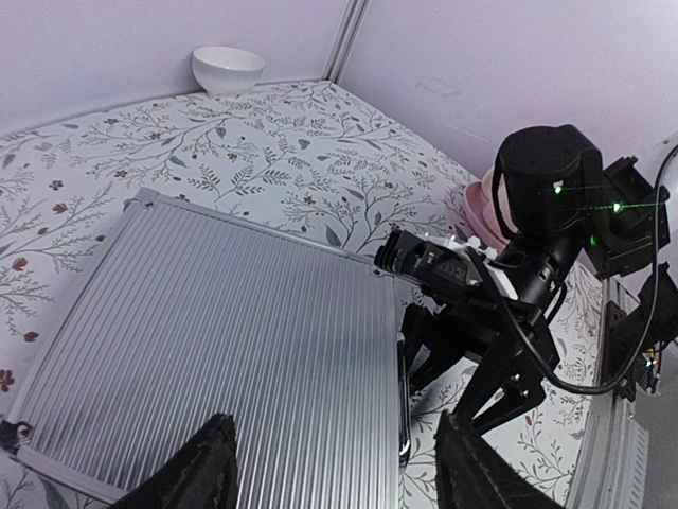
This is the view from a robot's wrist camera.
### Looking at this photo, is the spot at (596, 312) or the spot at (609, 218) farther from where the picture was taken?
the spot at (596, 312)

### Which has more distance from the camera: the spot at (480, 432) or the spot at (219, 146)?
the spot at (219, 146)

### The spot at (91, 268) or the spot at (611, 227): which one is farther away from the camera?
the spot at (611, 227)

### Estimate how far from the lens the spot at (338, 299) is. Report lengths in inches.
9.3 in

